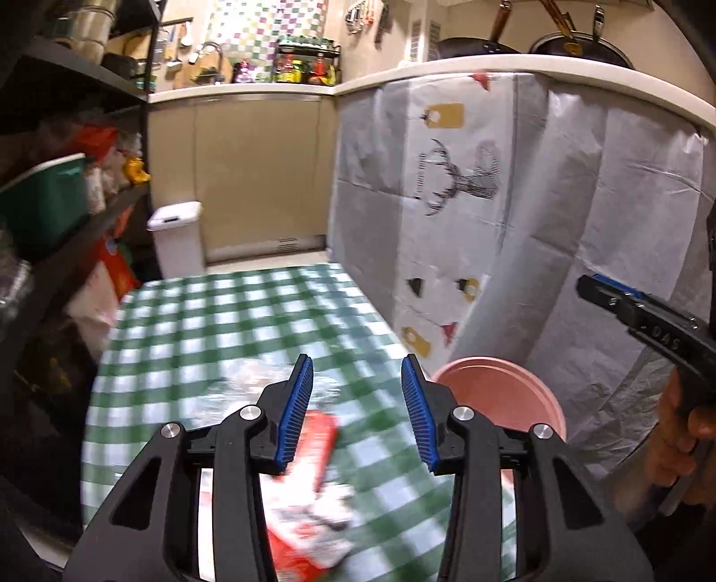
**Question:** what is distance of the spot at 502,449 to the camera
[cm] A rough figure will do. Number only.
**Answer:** 6

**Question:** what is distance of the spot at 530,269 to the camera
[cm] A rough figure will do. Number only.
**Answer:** 40

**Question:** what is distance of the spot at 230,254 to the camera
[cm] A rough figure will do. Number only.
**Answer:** 119

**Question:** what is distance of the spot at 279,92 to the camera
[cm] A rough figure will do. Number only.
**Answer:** 90

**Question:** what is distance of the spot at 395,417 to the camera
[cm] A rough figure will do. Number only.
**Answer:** 30

